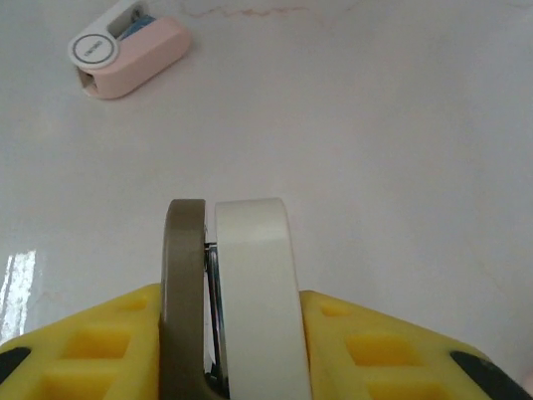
1. width of the small pink stapler at pixel (127, 45)? Give it in cm. Round it.
4
2. distance from camera to the small pink stapler at pixel (127, 45)? Give it in cm. Round it.
21
3. How long would the small pink stapler at pixel (127, 45) be if I held it up to a ruler? Give it in cm. Round it.
6
